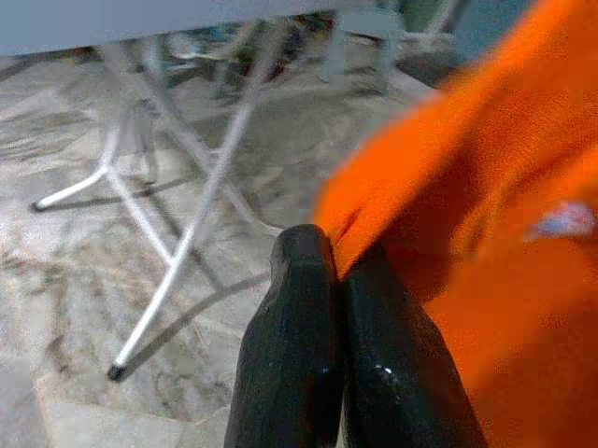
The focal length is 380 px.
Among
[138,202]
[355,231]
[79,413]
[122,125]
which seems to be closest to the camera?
[355,231]

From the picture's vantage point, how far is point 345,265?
2.92 inches

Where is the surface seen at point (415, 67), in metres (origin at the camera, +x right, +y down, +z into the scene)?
(0.316, -0.430, 1.019)

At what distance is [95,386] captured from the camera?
0.74 meters

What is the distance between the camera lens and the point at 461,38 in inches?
39.92

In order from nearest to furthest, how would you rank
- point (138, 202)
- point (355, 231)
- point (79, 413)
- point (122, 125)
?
point (355, 231), point (79, 413), point (122, 125), point (138, 202)

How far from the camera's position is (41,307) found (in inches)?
32.76

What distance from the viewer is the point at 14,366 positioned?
29.54 inches

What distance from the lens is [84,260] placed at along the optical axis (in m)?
0.92

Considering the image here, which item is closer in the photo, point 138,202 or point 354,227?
point 354,227

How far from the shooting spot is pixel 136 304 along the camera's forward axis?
0.86m

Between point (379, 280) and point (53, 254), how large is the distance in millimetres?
1053

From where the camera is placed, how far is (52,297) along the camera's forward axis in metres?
0.85

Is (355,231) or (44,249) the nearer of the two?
(355,231)

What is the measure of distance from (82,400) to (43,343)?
160mm

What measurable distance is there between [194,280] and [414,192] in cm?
90.9

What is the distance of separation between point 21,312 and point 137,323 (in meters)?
0.25

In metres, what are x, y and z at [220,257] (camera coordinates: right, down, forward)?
(-0.205, 0.084, 0.982)

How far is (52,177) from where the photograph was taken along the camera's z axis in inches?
42.81

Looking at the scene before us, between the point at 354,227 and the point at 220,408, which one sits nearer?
the point at 354,227

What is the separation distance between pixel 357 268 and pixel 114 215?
1.08 m

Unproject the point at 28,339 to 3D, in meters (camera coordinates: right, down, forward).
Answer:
(-0.567, 0.240, 0.786)
